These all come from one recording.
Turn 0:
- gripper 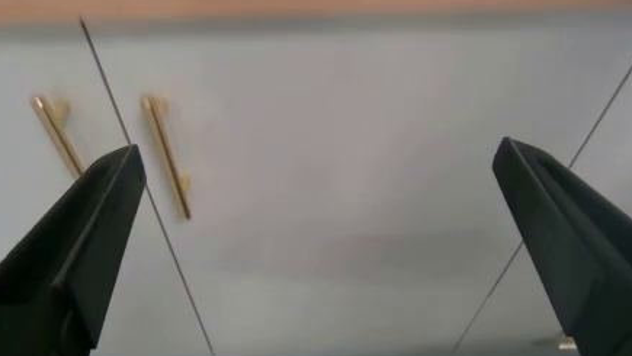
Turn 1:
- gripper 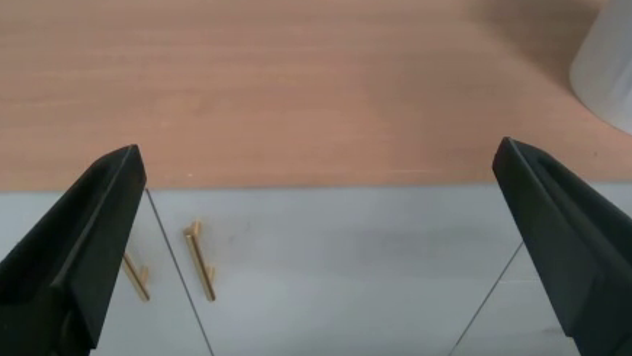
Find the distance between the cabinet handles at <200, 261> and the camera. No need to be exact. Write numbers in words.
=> Five hundred sixteen millimetres
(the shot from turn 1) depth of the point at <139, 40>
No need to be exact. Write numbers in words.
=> Five hundred fifty-eight millimetres
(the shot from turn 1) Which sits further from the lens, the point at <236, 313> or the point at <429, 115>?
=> The point at <236, 313>
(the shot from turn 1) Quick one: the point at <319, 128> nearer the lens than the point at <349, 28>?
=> Yes
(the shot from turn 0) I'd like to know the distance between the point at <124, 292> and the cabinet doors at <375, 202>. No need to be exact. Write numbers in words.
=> Three hundred eighty millimetres
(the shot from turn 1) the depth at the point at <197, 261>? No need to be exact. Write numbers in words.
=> Five hundred twelve millimetres
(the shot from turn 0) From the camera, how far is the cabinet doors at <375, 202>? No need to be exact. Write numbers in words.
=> Four hundred ninety-six millimetres
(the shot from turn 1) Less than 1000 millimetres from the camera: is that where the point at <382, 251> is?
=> Yes
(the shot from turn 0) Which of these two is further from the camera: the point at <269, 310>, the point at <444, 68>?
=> The point at <269, 310>
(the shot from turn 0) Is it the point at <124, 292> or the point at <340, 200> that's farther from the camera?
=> The point at <124, 292>
